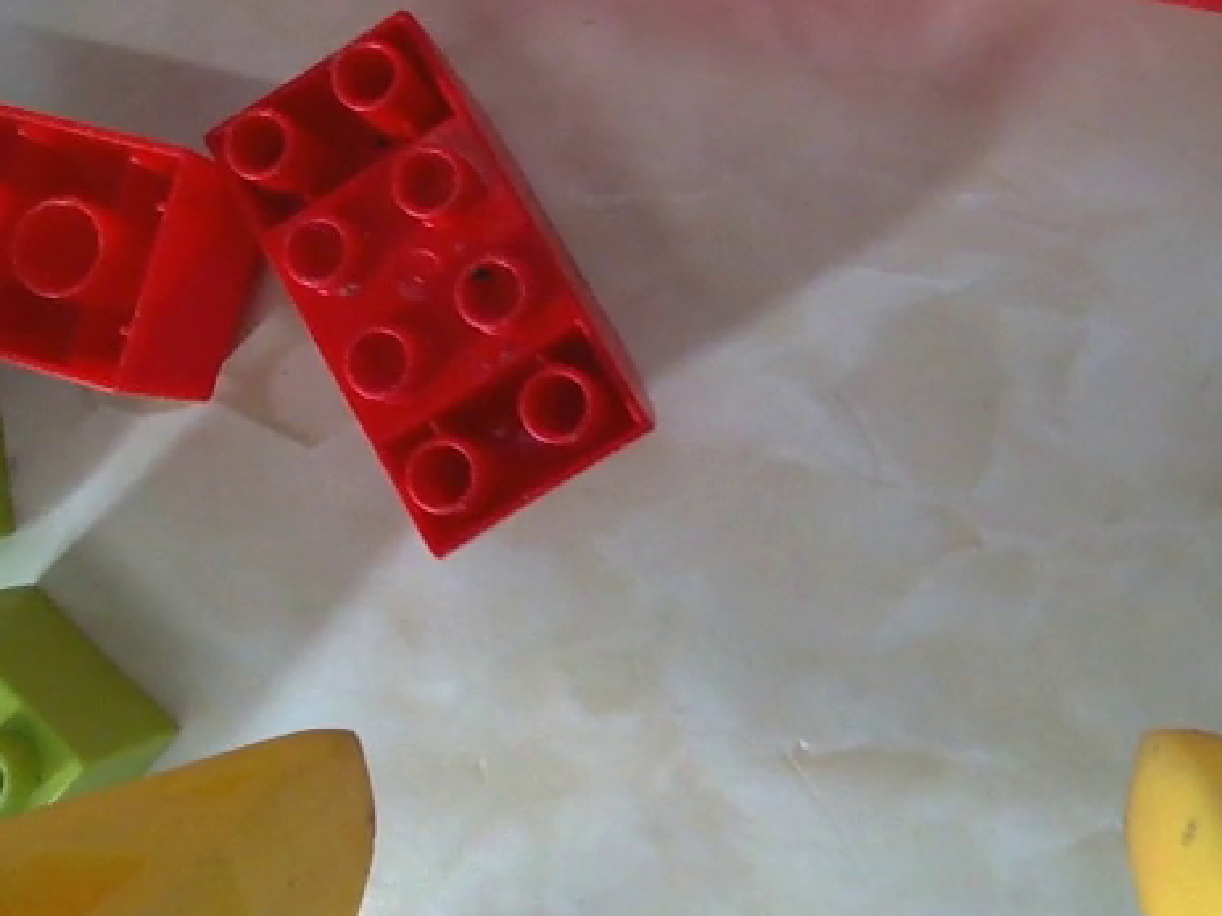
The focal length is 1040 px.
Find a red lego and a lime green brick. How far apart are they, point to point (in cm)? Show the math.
Red lego: at (471, 352), depth ≈ 12.8 cm
Lime green brick: at (19, 716), depth ≈ 13.0 cm
Offset across the image ≈ 7.4 cm
Depth offset = 13.0 - 12.8 = 0.2 cm
Straight-line distance = √(offset across the image² + depth offset²) = √(7.4² + 0.2²) = 7.4 cm
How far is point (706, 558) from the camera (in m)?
0.143
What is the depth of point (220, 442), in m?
0.150
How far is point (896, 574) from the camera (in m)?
0.141
